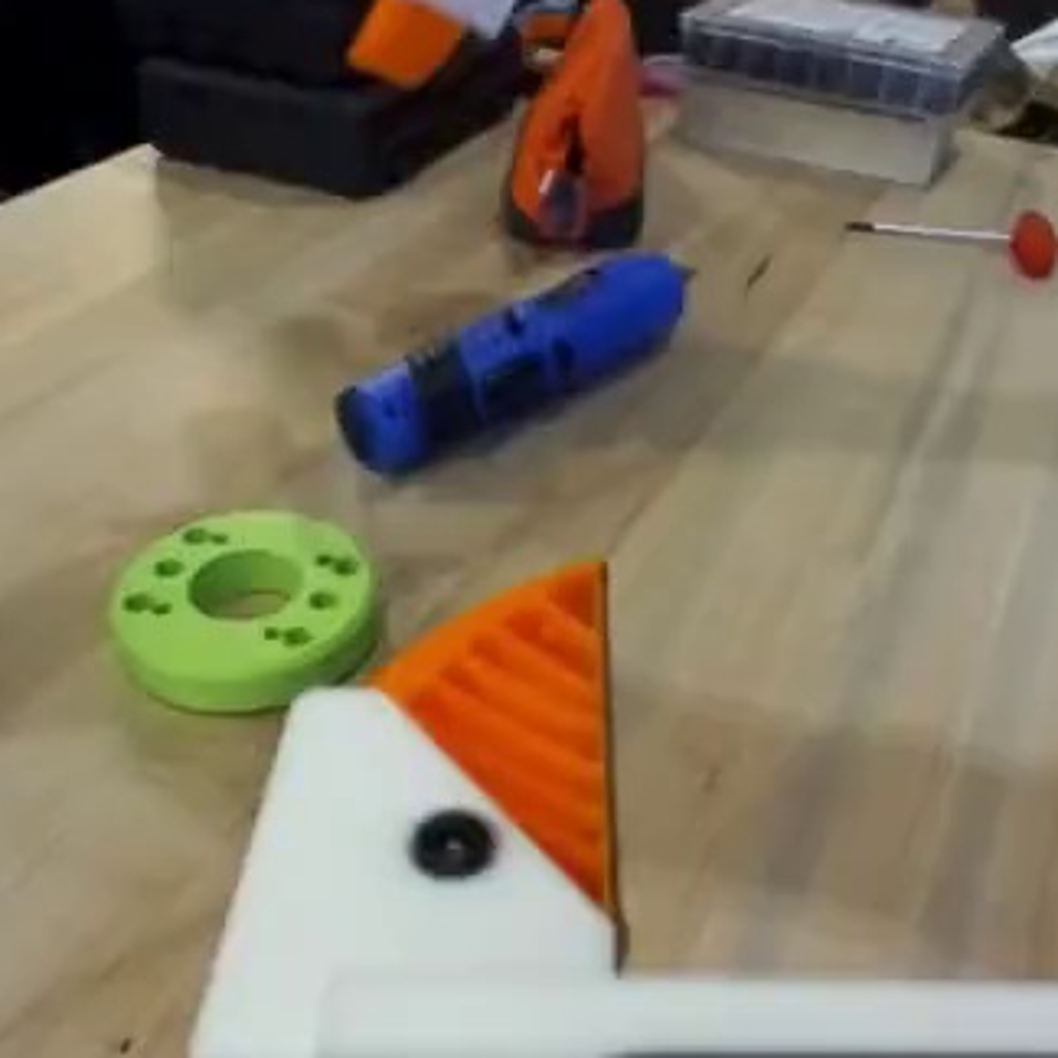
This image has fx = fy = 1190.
- Could you tell me the width of the round green disc at pixel (x=243, y=602)?
- 8.8 centimeters.
- How far off is the round green disc at pixel (x=243, y=602) from whoever took this picture?
- 42.5 centimeters.
